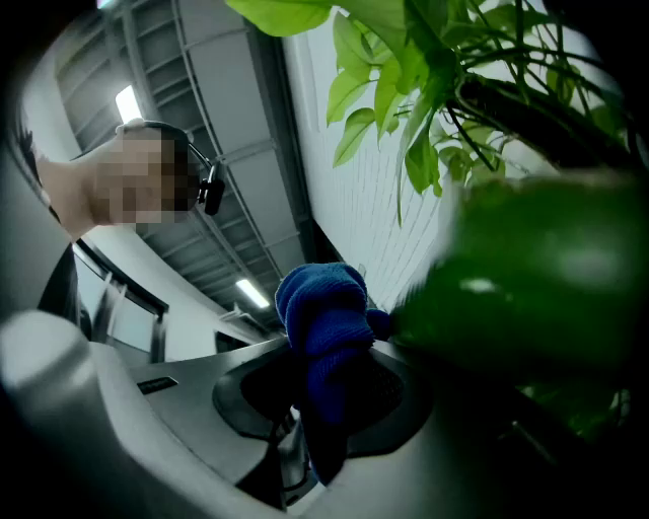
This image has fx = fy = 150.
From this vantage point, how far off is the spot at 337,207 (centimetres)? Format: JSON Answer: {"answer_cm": 158.3}
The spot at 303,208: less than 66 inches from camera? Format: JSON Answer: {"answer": false}
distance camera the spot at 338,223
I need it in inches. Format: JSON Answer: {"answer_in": 67.5}
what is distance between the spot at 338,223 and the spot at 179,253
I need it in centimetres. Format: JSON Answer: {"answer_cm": 247.7}
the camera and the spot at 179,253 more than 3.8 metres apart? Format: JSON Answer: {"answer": false}
